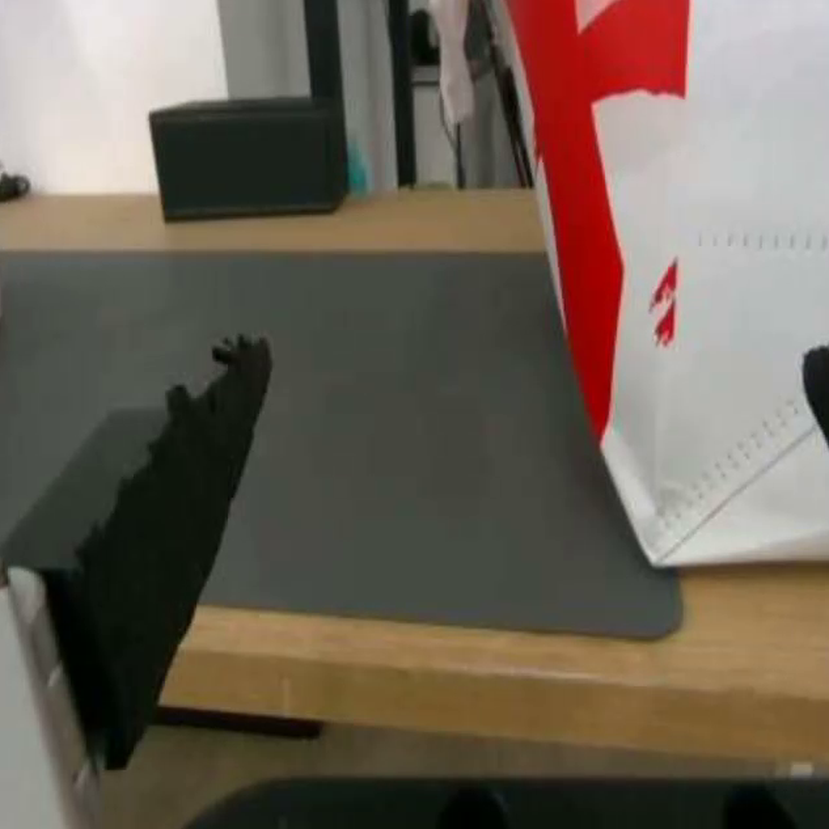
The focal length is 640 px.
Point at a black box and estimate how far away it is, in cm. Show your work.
Pixel: (232, 156)
Edges: (156, 163), (347, 151)
Size in the image = √((347 - 156)² + (163 - 151)²) = 191 px
Real size ≈ 22.3 cm
Depth = focal length × real size / size in the image = 640 × 22.3 / 191 = 74.7 cm
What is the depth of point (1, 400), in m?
0.428
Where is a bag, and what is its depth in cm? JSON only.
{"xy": [817, 108], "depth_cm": 22.7}
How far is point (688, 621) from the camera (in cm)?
27.2
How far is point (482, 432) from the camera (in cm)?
39.0
